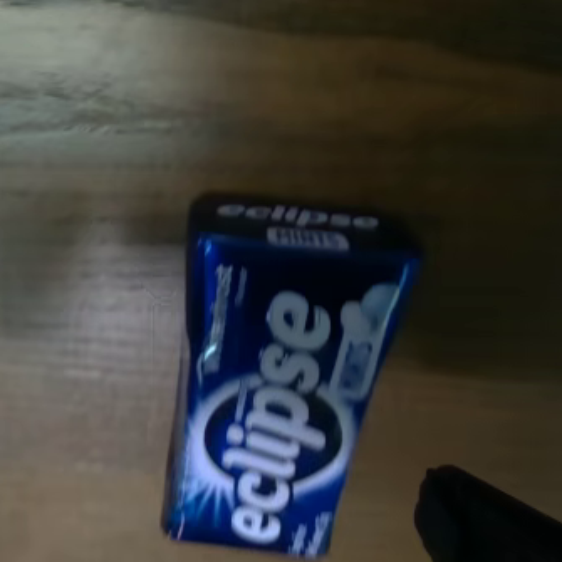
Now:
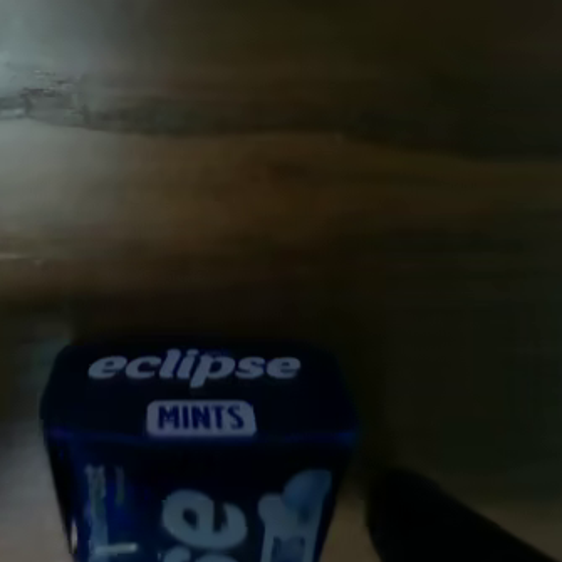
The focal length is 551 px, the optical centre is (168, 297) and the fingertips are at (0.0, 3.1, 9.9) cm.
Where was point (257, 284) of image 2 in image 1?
[351, 166]
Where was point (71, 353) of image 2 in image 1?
[202, 197]
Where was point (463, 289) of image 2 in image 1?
[517, 183]
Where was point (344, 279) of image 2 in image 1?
[421, 168]
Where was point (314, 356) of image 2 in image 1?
[389, 218]
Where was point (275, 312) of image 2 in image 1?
[362, 192]
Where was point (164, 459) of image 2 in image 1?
[278, 264]
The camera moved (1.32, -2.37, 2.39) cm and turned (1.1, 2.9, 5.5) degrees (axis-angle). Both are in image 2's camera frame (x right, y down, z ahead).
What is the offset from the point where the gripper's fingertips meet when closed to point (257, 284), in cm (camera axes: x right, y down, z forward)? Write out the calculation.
Same point in image 1: (351, 166)
Lens distortion: small
With the camera's turn undone = (351, 166) rotated by (-1.1, -2.9, -5.5) degrees = (307, 164)
Shift in y = 164 - 284 = -120 px
Pixels from centre = 164 - 297 = -133 px
Depth = (focal length × move down - pixels from centre × move ahead) / shift = (551 × (-2.37) - (-133) × 2.39) / (-120) = (-1305.87 - (-317.87)) / (-120) = -988 / (-120) = 8.2 cm
Right of the camera = (x - centre x) × depth / focal length = (257 - 168) × 8.2 / 551 = 1.3 cm
Down from the camera = (y - centre y) × depth / focal length = (284 - 297) × 8.2 / 551 = -0.2 cm
From the fingertips = (right, down, depth) - fingertips = (1.3, -0.2, 8.2) - (0.0, 3.1, 9.9) = (1.3, -3.3, -1.7) cm
Would the fingertips close on that exact spot? no
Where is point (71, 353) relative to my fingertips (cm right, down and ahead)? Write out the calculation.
Same point in image 1: (202, 197)
Lens distortion: small
With the camera's turn undone = (202, 197) rotated by (-1.1, -2.9, -5.5) degrees = (165, 207)
Shift in y = 207 - 353 = -146 px
Pixels from centre = 207 - 297 = -90 px
Depth = (focal length × move down - pixels from centre × move ahead) / shift = (551 × (-2.37) - (-90) × 2.39) / (-146) = (-1305.87 - (-215.1)) / (-146) = -1090.77 / (-146) = 7.5 cm
Right of the camera = (x - centre x) × depth / focal length = (71 - 168) × 7.5 / 551 = -1.3 cm
Down from the camera = (y - centre y) × depth / focal length = (353 - 297) × 7.5 / 551 = 0.8 cm
From the fingertips = (right, down, depth) - fingertips = (-1.3, 0.8, 7.5) - (0.0, 3.1, 9.9) = (-1.3, -2.3, -2.4) cm
Would the fingertips close on that exact spot? no
